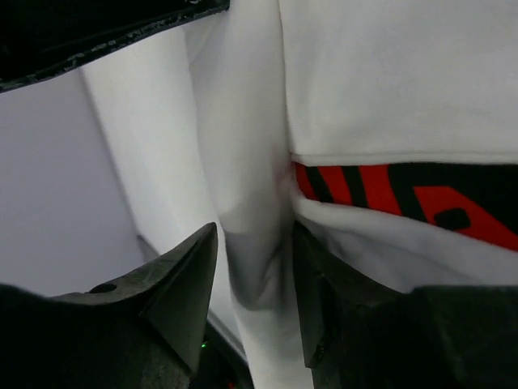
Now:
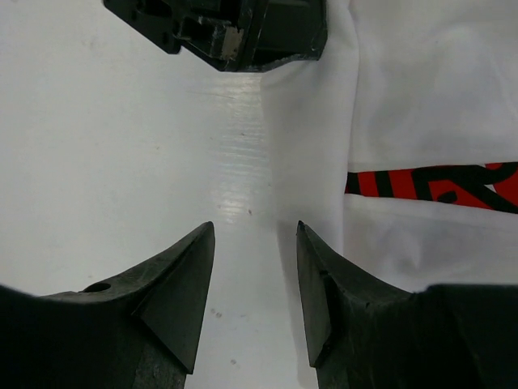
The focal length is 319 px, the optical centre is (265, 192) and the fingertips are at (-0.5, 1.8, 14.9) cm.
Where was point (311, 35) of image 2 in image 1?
out of view
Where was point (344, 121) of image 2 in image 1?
[272, 92]
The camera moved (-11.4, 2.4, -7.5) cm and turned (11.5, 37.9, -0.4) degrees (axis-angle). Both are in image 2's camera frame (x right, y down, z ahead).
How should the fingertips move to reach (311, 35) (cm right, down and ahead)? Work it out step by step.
In image 1: out of view, so can't triangulate
Depth by eye ≈ 14.7 cm
Right of the camera = (x - centre x) · depth / focal length = (311 - 265) · 14.7 / 319 = 2.1 cm
Down from the camera = (y - centre y) · depth / focal length = (35 - 192) · 14.7 / 319 = -7.2 cm
From the fingertips = (right, down, depth) - fingertips = (2.1, -7.2, 14.7) - (-0.5, 1.8, 14.9) = (2.6, -9.0, -0.2) cm
Between the fingers? no
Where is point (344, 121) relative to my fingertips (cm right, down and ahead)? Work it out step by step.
In image 1: (272, 92)
Lens distortion: small
With the camera's turn undone = (272, 92) rotated by (-11.5, -37.9, 0.4) degrees = (34, 145)
Disparity in x = 34 - 344 = -310 px
Pixels from centre = 34 - 265 = -231 px
Depth = (focal length · move right - pixels from centre · move ahead) / disparity = (319 · (-11.4) - (-231) · (-7.5)) / (-310) = (-3636.6 - 1732.5) / (-310) = -5369.1 / (-310) = 17.3 cm
Right of the camera = (x - centre x) · depth / focal length = (344 - 265) · 17.3 / 319 = 4.3 cm
Down from the camera = (y - centre y) · depth / focal length = (121 - 192) · 17.3 / 319 = -3.9 cm
From the fingertips = (right, down, depth) - fingertips = (4.3, -3.9, 17.3) - (-0.5, 1.8, 14.9) = (4.8, -5.7, 2.4) cm
Between the fingers? no
